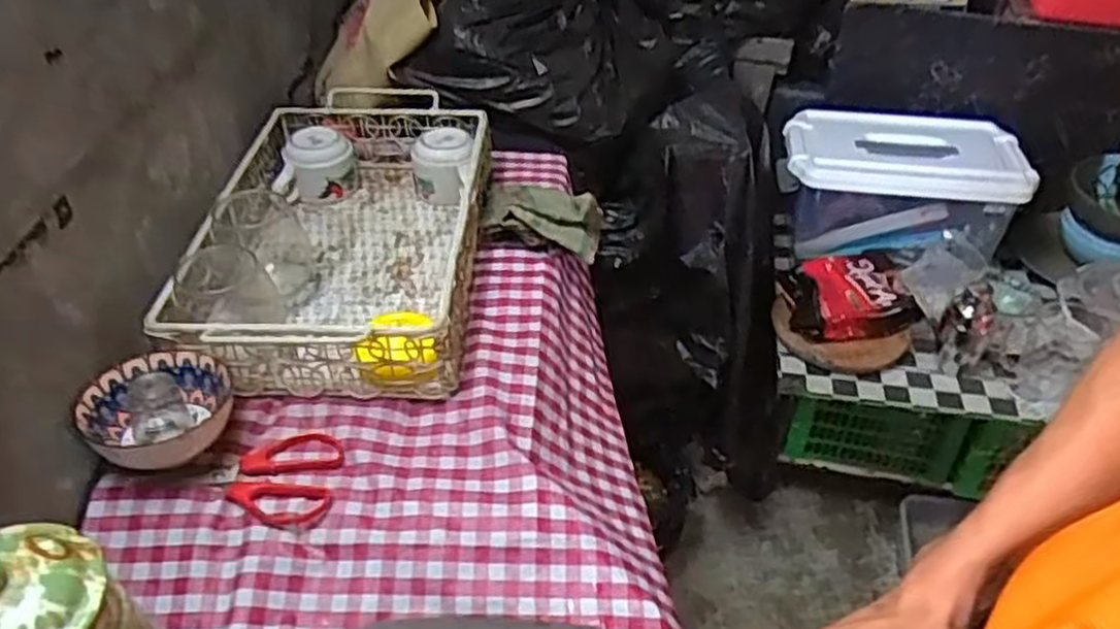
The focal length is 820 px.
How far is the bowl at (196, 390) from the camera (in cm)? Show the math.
Edges: (72, 408), (233, 407)
True size ≈ 12.5 cm
Size in the image = √((233 - 72)² + (408 - 407)²) = 161 px
Depth = focal length · true size / size in the image = 820 · 12.5 / 161 = 63.7 cm
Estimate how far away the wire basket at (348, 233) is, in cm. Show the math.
Edges: (146, 314), (469, 314)
True size ≈ 31.9 cm
Size in the image = 469 - 146 = 323 px
Depth = focal length · true size / size in the image = 820 · 31.9 / 323 = 81.0 cm
